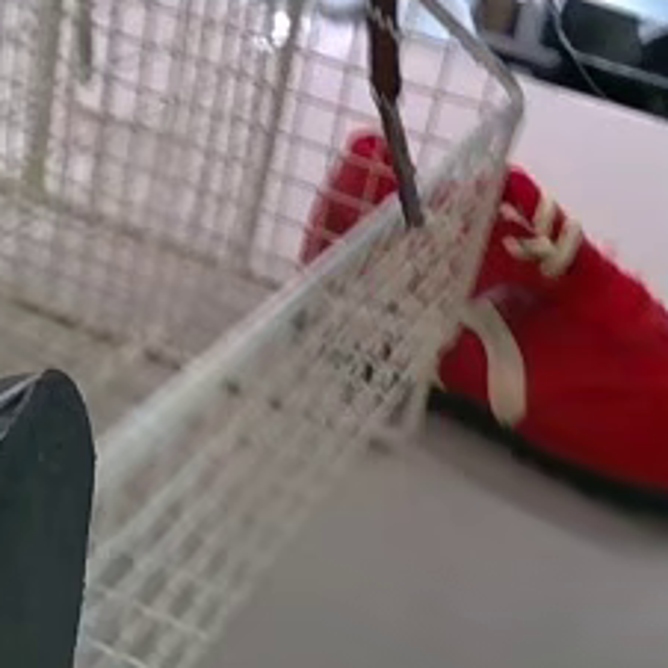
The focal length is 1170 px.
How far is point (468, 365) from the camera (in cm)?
35.5
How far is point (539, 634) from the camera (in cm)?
28.6
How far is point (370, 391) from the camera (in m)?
0.310
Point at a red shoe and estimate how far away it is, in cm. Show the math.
Position in the image: (568, 365)
Edges: (525, 453), (661, 305)
Span in the image = sqrt((661 - 525)^2 + (453 - 305)^2) = 201 px
Physical span ≈ 6.3 cm
Distance = focal length * physical span / span in the image = 1170 * 6.3 / 201 = 36.7 cm
